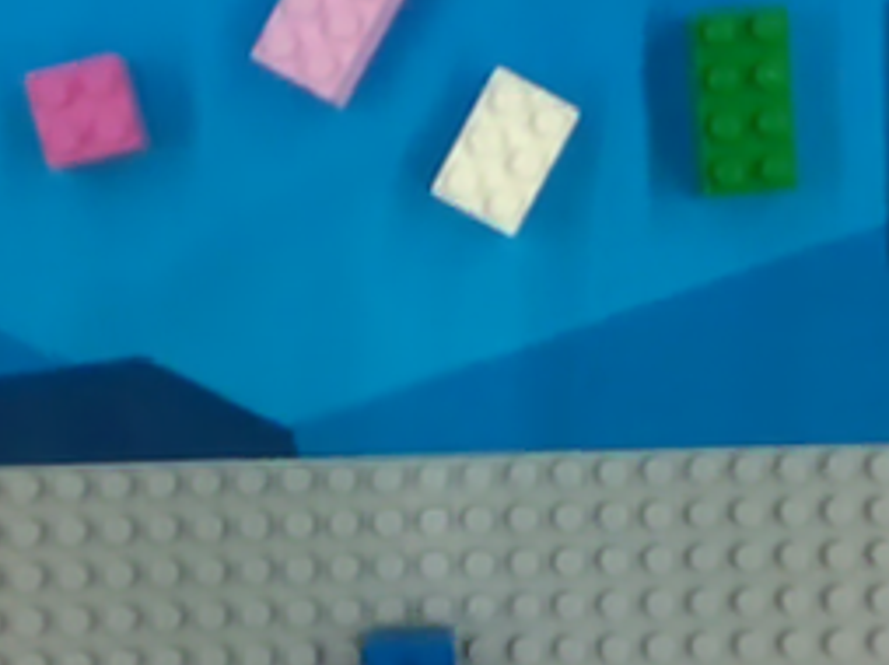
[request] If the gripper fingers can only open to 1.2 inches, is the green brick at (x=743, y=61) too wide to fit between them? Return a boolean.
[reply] False
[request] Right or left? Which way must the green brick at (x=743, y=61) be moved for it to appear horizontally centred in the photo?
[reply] Left
